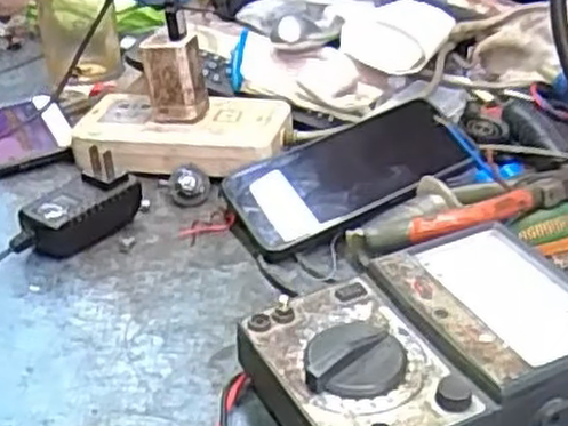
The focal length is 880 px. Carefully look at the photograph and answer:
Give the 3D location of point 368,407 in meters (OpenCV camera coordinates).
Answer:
(0.037, 0.085, 0.388)

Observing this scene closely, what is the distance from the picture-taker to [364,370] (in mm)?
400

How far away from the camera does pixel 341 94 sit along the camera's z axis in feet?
2.215

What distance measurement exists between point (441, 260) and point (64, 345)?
20.9cm

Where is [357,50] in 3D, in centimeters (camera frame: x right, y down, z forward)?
(5.8, -12.9, 69.4)

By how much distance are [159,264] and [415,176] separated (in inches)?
6.80

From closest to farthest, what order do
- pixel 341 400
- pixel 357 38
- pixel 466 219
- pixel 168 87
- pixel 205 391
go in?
pixel 341 400, pixel 205 391, pixel 466 219, pixel 168 87, pixel 357 38

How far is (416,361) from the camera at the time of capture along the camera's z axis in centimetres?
41.3

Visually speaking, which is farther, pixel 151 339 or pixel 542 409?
pixel 151 339

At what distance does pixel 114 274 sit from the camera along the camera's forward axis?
1.793 feet

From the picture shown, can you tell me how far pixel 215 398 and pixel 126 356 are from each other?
0.206 ft

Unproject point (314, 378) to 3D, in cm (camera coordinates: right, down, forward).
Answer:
(1.4, 7.3, 39.6)

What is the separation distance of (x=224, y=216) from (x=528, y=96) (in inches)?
10.00

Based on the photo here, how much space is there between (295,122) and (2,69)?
1.019 feet

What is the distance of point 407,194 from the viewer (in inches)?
21.99

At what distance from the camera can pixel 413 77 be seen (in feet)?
2.239

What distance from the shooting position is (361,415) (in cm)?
38.4

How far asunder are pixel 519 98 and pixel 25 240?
375 millimetres

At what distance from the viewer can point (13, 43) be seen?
0.865 m

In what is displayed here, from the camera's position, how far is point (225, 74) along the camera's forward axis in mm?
679

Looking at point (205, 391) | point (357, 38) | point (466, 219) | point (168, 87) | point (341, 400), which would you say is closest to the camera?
point (341, 400)

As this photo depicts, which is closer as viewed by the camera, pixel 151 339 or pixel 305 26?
pixel 151 339

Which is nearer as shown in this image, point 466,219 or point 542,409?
point 542,409
